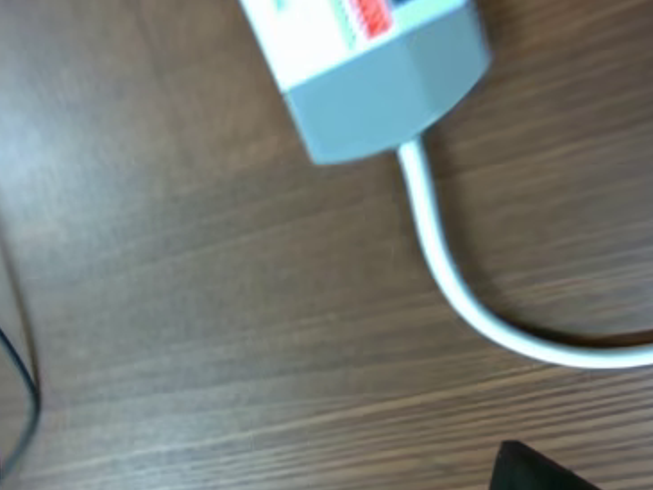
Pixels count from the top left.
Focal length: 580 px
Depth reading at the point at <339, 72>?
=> About 19.7 cm
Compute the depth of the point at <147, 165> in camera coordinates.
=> About 24.2 cm
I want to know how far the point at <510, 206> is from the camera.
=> About 23.2 cm
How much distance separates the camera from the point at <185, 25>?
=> About 22.2 cm
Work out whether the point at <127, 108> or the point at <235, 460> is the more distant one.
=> The point at <235, 460>
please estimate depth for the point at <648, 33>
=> About 20.9 cm
